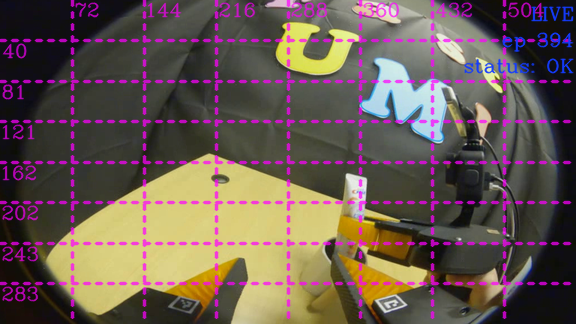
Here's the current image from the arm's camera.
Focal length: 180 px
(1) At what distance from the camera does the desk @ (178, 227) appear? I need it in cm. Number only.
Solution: 31
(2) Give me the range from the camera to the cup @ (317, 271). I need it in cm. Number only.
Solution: 25
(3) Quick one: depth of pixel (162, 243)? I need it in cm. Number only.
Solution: 26
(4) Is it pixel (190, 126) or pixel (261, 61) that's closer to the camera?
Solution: pixel (261, 61)
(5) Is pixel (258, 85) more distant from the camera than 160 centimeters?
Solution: no
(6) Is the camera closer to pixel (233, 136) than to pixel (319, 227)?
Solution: no
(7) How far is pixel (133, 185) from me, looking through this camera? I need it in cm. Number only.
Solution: 71
